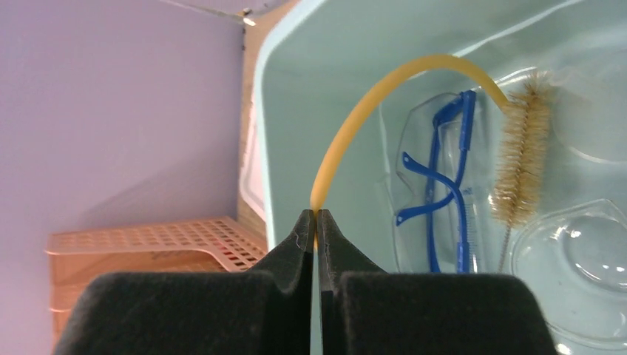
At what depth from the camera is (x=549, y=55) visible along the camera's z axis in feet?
0.615

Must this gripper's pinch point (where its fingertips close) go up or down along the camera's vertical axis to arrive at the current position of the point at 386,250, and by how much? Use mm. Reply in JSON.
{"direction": "down", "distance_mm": 35}

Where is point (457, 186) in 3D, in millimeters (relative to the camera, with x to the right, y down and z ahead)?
(95, 3, 222)

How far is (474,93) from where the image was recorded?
0.227 metres

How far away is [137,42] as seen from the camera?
1.686 feet

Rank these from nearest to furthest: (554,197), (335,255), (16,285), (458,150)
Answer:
(335,255) → (554,197) → (458,150) → (16,285)

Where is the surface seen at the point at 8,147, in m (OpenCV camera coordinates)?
(-0.434, -0.049, 0.443)

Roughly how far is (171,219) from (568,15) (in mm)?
602

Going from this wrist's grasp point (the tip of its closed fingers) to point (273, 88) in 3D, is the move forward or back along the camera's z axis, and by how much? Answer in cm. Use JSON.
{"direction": "forward", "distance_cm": 5.2}

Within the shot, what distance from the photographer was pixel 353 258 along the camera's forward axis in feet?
0.289

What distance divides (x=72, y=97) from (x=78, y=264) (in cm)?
25.5

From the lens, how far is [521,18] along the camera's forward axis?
0.170 m

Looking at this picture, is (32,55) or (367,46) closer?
(367,46)

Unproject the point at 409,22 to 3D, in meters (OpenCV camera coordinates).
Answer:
(0.048, -0.085, 0.168)

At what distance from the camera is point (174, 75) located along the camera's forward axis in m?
0.553

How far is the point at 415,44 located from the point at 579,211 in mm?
138

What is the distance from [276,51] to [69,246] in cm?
44.6

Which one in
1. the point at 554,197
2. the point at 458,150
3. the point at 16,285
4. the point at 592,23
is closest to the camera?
the point at 592,23

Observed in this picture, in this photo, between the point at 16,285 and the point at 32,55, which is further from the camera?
the point at 16,285

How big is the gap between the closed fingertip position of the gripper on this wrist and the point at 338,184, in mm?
76

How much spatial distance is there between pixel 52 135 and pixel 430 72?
1.744 feet

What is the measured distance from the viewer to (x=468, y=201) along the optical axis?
24.2cm

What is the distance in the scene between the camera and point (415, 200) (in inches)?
10.05

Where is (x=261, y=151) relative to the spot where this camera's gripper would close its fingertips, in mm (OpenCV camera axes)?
(-35, -35, 51)

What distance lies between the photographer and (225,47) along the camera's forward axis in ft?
1.958

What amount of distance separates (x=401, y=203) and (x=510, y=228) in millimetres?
77

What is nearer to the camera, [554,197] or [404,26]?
[404,26]
